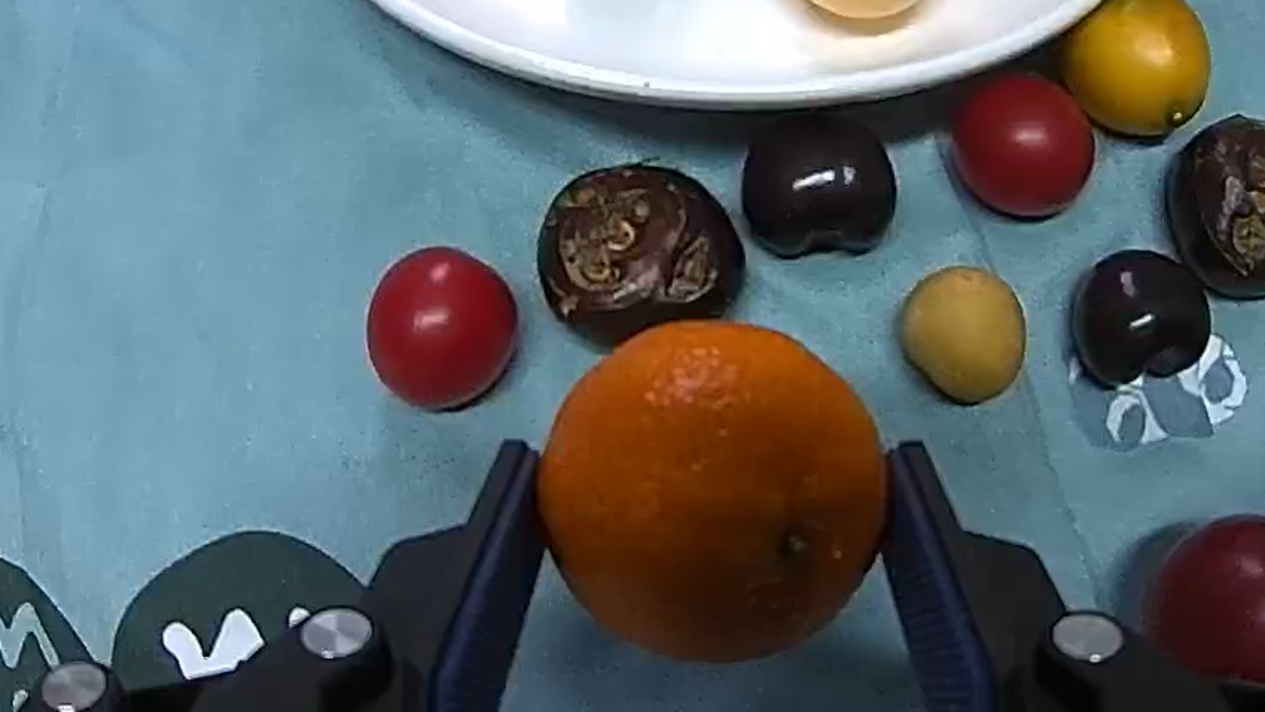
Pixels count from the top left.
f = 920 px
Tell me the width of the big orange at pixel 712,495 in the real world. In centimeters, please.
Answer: 4.3
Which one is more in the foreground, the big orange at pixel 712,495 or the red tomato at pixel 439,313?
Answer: big orange
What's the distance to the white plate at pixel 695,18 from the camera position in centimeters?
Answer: 21.9
